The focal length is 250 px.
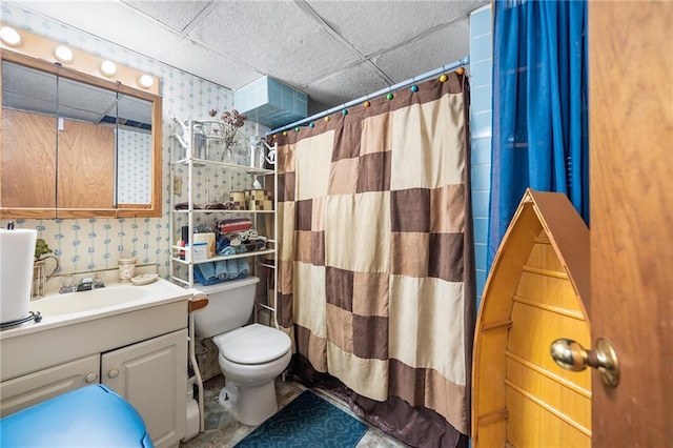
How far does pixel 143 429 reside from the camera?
0.75 metres

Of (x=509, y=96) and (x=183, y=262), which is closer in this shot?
(x=509, y=96)

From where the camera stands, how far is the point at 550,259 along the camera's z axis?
2.89ft

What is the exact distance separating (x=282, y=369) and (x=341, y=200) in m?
1.09

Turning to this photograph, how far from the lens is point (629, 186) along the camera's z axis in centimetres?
37

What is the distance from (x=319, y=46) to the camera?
1493 mm

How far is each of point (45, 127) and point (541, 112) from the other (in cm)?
226

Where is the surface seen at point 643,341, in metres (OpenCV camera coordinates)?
(0.42, 0.16, 0.35)

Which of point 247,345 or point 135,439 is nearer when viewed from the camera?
point 135,439

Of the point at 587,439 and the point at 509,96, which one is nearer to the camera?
the point at 587,439

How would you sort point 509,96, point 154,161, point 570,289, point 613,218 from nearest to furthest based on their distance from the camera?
point 613,218
point 570,289
point 509,96
point 154,161

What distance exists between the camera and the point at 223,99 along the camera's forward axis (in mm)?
2006

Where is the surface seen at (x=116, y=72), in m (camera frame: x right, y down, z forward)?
(-1.30, -0.90, 1.50)

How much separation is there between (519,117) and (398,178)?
0.59 meters

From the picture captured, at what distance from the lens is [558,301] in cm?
84

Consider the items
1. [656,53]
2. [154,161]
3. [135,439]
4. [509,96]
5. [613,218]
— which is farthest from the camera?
[154,161]

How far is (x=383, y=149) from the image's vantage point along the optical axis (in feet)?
4.88

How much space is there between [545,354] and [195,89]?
8.00 feet

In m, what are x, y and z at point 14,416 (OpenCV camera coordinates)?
(-0.93, 0.56, 0.74)

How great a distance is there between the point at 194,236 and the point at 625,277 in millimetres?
1772

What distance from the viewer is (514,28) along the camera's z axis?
1022 millimetres

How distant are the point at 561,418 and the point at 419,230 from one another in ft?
2.76

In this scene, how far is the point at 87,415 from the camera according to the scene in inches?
28.9
